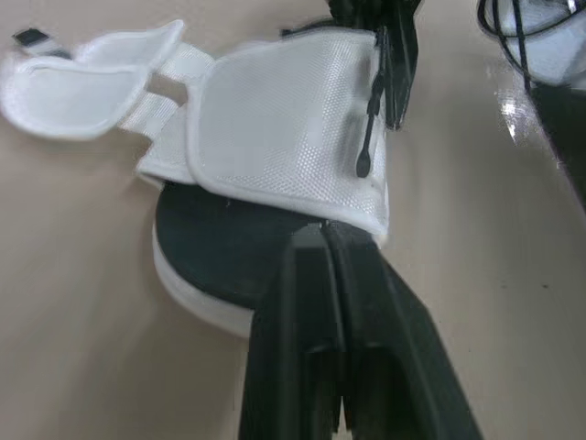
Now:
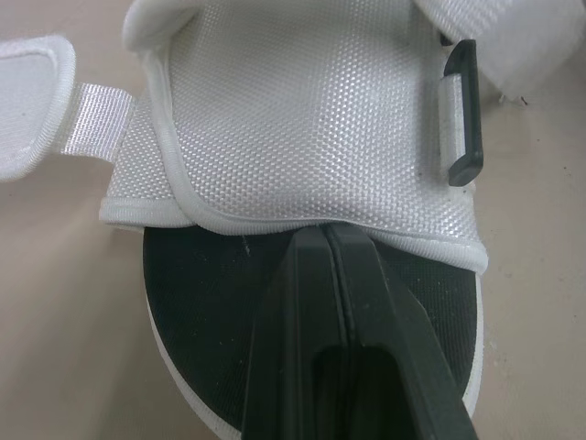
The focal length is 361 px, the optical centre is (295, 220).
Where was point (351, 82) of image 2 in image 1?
moved
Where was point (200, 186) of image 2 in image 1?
moved
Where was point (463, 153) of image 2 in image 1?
moved
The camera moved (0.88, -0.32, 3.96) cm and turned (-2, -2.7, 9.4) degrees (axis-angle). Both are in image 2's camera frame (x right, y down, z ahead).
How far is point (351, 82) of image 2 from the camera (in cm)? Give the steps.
Same point in image 1: it moved, so can't triangulate
Estimated depth ≈ 9.2 cm
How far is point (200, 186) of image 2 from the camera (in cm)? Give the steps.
Same point in image 1: it moved, so can't triangulate
Estimated depth ≈ 9.3 cm
